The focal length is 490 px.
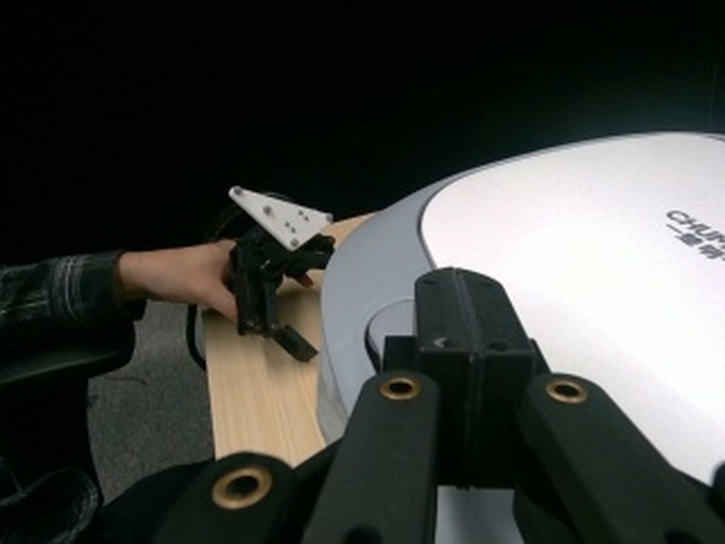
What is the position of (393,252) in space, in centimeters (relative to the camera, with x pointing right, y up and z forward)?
(1.0, 0.6, 15.7)

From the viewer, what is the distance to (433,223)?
174 millimetres

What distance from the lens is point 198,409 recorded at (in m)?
1.41

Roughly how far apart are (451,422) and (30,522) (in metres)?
0.55

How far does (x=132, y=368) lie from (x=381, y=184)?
1034 millimetres

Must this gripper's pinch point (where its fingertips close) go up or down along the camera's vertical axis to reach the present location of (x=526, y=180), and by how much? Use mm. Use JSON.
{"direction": "up", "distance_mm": 43}

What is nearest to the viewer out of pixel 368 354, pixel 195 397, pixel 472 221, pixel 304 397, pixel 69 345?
pixel 368 354

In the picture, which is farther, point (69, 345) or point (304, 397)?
point (69, 345)

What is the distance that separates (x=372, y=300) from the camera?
142mm

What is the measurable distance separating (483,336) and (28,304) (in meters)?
0.51

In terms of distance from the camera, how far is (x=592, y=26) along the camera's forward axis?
990 mm

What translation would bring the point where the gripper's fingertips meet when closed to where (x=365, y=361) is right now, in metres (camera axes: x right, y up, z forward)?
(-0.018, -0.012, -0.009)

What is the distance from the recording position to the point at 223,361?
0.48 metres

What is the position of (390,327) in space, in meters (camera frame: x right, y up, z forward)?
(0.007, -0.013, 0.114)

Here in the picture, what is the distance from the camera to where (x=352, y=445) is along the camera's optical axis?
0.201 feet

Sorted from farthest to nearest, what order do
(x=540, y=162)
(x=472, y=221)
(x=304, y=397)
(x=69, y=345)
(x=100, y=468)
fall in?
(x=100, y=468) > (x=69, y=345) > (x=304, y=397) > (x=540, y=162) > (x=472, y=221)

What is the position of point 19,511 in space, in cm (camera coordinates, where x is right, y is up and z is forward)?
(-31.5, -22.1, 48.1)

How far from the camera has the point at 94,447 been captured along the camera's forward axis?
53.01 inches

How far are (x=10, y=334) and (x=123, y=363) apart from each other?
3.81 inches

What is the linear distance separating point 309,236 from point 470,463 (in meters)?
0.39

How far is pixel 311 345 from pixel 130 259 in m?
0.19

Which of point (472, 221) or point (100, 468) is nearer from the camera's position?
point (472, 221)

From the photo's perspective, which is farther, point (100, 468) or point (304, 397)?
point (100, 468)

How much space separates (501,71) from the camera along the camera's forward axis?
98.3 centimetres

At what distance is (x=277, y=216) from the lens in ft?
1.43

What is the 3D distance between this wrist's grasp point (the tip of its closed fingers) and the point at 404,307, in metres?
0.02

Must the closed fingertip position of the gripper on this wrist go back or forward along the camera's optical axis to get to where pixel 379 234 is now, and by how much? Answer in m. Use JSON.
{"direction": "forward", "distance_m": 0.058}
